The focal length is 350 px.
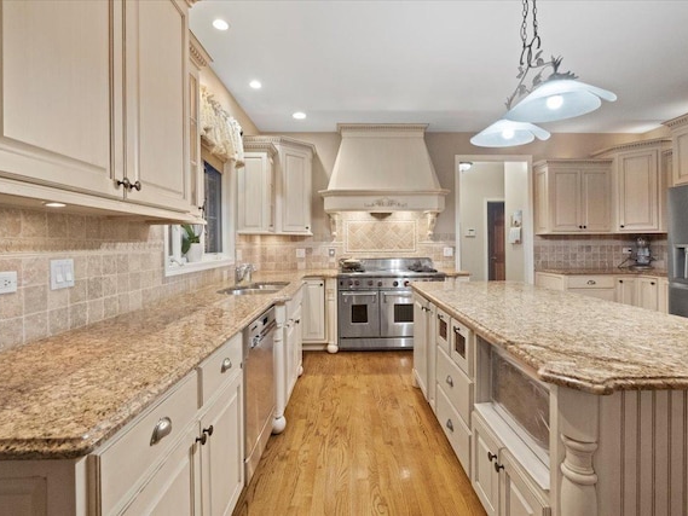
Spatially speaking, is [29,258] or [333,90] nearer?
[29,258]

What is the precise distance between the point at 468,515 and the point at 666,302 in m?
3.63

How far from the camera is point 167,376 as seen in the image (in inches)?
36.2

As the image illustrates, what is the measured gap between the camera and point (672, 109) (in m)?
3.85

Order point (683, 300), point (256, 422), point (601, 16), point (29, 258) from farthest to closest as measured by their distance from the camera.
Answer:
point (683, 300) > point (601, 16) > point (256, 422) > point (29, 258)

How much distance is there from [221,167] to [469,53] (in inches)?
99.6

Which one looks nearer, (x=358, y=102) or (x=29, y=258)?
(x=29, y=258)

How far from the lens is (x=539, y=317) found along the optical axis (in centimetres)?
149

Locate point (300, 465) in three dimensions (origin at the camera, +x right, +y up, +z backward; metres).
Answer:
(-0.24, -1.17, -1.97)

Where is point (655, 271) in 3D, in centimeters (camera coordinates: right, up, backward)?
(372, -16, -406)

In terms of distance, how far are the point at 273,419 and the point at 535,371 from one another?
1.74m

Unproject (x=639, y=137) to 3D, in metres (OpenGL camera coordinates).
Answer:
(4.06, 1.66, -4.69)

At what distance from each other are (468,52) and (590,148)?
3.04 m

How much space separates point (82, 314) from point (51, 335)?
169mm

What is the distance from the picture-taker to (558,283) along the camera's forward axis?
428 centimetres

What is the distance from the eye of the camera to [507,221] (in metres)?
5.98

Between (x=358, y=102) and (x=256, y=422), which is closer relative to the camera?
(x=256, y=422)

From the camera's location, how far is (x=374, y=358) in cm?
386

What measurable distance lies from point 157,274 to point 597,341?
2168mm

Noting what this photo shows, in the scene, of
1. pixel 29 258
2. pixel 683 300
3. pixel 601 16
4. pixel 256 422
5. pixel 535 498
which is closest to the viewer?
pixel 535 498

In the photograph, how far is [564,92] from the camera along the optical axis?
1.52 metres

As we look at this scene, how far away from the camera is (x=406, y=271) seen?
4334 millimetres

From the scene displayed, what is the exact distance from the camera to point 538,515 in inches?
40.0
